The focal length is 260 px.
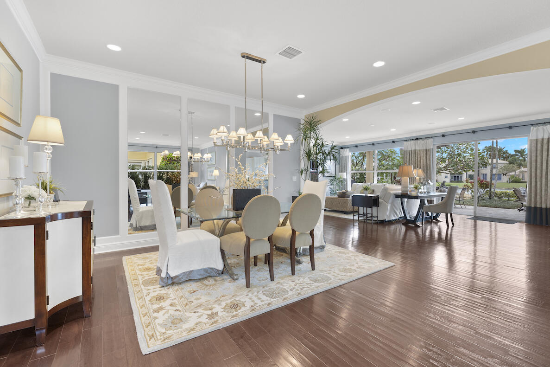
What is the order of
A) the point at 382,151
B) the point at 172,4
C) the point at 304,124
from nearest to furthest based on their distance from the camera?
the point at 172,4 < the point at 304,124 < the point at 382,151

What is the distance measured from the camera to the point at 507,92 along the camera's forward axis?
474cm

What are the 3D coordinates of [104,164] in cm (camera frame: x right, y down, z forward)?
(-267, -30, 413)

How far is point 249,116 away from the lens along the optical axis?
5721 millimetres

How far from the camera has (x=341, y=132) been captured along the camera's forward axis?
9.14m

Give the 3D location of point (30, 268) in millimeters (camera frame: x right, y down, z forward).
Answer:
(-1632, 568, 1775)

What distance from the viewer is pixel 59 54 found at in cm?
362

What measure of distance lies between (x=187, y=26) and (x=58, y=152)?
8.79 ft

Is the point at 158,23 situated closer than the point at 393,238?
Yes

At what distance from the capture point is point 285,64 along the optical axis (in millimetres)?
3822

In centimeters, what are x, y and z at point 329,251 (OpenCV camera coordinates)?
(84, 103, 399)

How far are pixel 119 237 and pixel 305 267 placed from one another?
303 centimetres

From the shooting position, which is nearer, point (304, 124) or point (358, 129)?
point (304, 124)

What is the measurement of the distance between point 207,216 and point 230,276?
78cm

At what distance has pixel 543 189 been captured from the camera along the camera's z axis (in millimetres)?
6404

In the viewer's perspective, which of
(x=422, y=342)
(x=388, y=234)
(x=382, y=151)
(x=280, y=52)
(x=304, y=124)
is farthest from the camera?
(x=382, y=151)

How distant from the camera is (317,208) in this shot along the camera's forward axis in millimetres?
3039

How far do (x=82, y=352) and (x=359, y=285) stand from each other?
2.39m

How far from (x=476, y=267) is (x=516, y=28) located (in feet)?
9.26

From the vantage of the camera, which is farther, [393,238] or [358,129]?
[358,129]

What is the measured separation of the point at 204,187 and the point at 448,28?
13.1ft

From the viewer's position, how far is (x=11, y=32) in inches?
97.0

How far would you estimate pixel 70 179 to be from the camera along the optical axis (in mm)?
3880
